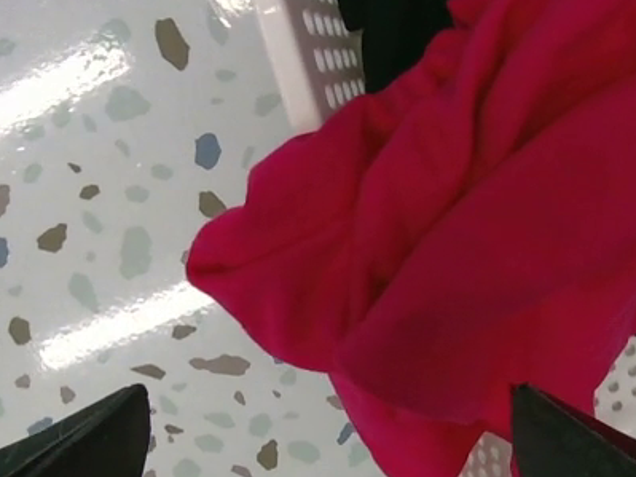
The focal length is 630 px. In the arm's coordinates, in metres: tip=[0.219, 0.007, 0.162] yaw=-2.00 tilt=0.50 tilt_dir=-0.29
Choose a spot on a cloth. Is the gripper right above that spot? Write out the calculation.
Cloth: at (451, 246)
Where the gripper would land: (333, 374)
Offset right in the picture ≈ 0.029 m
Offset up in the picture ≈ 0.032 m
Picture right, in the arm's axes = (cos(yaw), sin(yaw)) = (cos(-2.00), sin(-2.00)) = (-0.416, -0.909)
Picture up, in the arm's axes = (-sin(yaw), cos(yaw)) = (0.909, -0.416)
Move = offset right × picture right + offset up × picture up = 0.029 × (-0.416, -0.909) + 0.032 × (0.909, -0.416) = (0.017, -0.040) m
New position = tip + move = (0.219, 0.007) + (0.017, -0.040) = (0.236, -0.033) m
Length of the move = √(0.017² + (-0.040)²) = 0.043 m
Lined up (within 0.02 m)? 0.043 ≥ 0.02, so no
